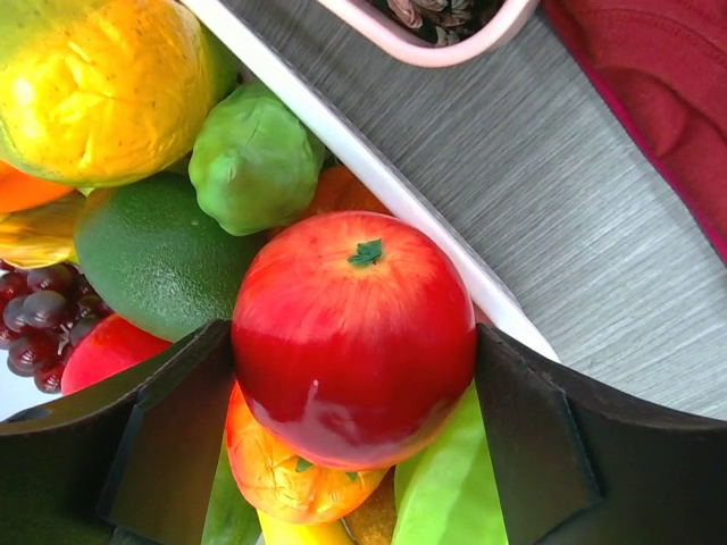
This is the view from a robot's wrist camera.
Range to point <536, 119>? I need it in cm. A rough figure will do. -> About 21 cm
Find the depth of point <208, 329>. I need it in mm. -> About 130 mm
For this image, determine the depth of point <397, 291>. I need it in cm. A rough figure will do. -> About 12 cm
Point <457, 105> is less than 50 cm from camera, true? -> Yes
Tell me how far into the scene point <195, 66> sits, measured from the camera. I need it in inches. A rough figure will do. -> About 6 in
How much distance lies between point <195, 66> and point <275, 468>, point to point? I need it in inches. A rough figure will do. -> About 6 in
